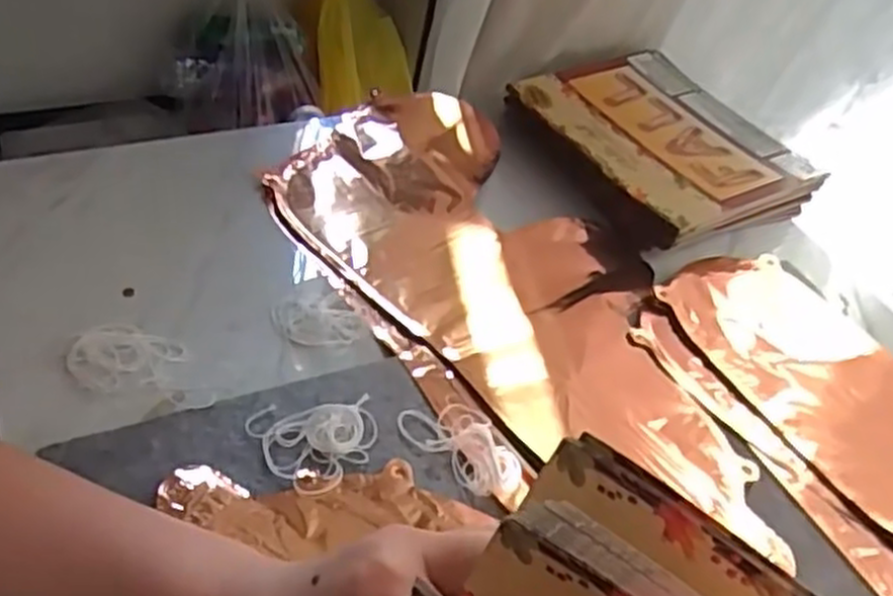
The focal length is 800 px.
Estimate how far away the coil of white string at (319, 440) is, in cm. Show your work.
Endpoints: (261, 451), (379, 431)
Real size ≈ 6.4 cm
Apparent size = √((379 - 261)² + (451 - 431)²) = 120 px
Distance from the camera = focal length · real size / apparent size = 800 · 6.4 / 120 = 42.7 cm
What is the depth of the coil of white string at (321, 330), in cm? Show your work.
Endpoints: (295, 364), (369, 328)
Real size ≈ 5.2 cm
Apparent size = √((369 - 295)² + (364 - 328)²) = 82 px
Distance from the camera = focal length · real size / apparent size = 800 · 5.2 / 82 = 50.7 cm
